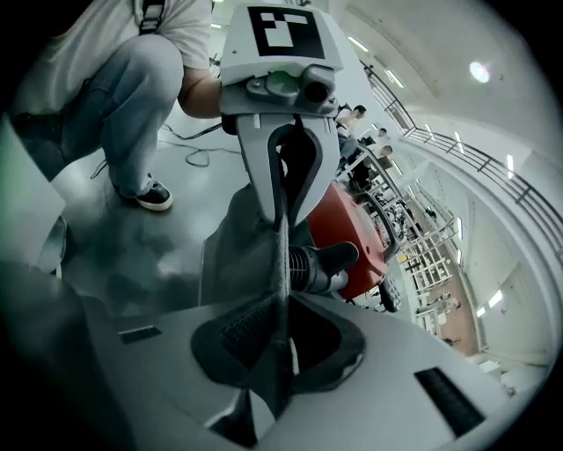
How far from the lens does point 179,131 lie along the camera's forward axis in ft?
2.00

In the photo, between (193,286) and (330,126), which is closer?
(330,126)

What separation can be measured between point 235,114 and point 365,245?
0.701ft

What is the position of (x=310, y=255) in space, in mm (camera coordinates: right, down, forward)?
(31, 33, 139)

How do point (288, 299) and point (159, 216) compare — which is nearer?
point (288, 299)

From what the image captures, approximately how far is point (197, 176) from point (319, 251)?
64.1 centimetres

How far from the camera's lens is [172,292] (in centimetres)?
29.1

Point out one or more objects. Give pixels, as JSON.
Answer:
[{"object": "grey dust bag", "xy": [235, 250]}]

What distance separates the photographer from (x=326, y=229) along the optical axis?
0.18 meters

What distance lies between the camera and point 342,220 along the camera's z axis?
0.18m

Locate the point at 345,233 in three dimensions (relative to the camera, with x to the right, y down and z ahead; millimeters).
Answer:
(86, 12, 172)

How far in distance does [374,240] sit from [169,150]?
0.91 meters

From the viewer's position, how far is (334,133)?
11.2 cm

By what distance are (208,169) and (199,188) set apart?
0.471 ft

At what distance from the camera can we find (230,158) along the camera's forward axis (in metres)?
0.73

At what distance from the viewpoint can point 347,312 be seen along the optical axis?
0.07 metres

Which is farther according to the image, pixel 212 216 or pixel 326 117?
pixel 212 216

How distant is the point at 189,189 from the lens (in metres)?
0.48
